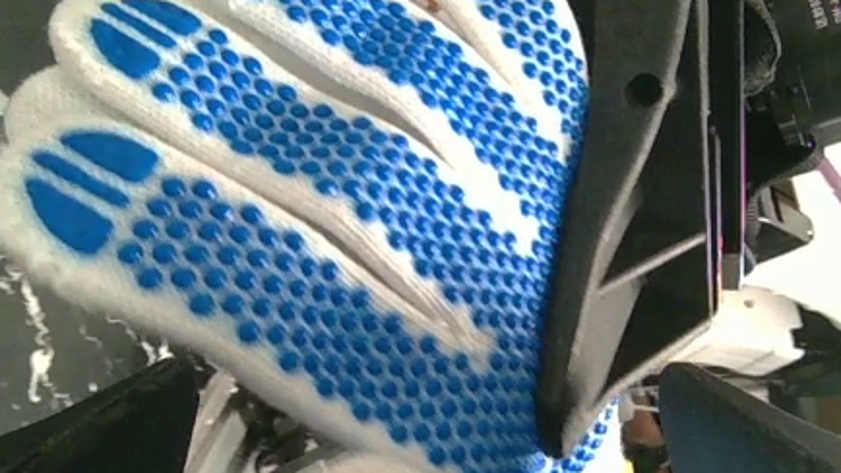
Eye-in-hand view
How should I move, left or right, to get my gripper in line with the glove at pixel (264, 165)?
1) left
2) right
1

